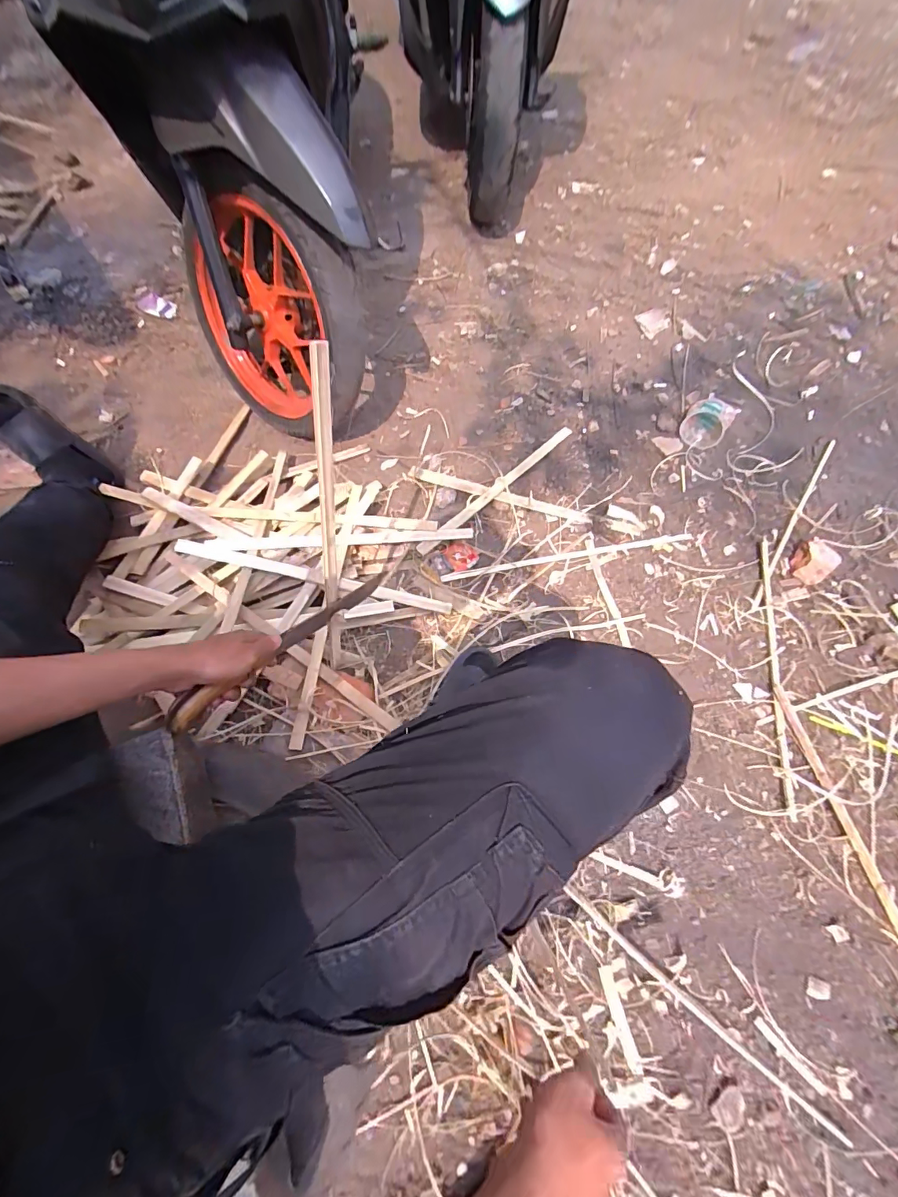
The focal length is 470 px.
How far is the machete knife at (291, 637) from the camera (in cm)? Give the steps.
Opposite edges: (168, 732), (383, 572)
Actual span parallel to the image plane: about 37.5 cm
Span in pixels = sqrt((383 - 168)^2 + (732 - 572)^2) = 268 px
Distance from the camera = focal length * actual span / span in pixels = 470 * 37.5 / 268 = 65.8 cm
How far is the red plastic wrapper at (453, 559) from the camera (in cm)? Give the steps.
Opposite edges: (434, 568), (477, 549)
Actual span parallel to the image plane: about 9.3 cm
Span in pixels = sqrt((477 - 434)^2 + (568 - 549)^2) = 47 px
Distance from the camera = focal length * actual span / span in pixels = 470 * 9.3 / 47 = 93.0 cm
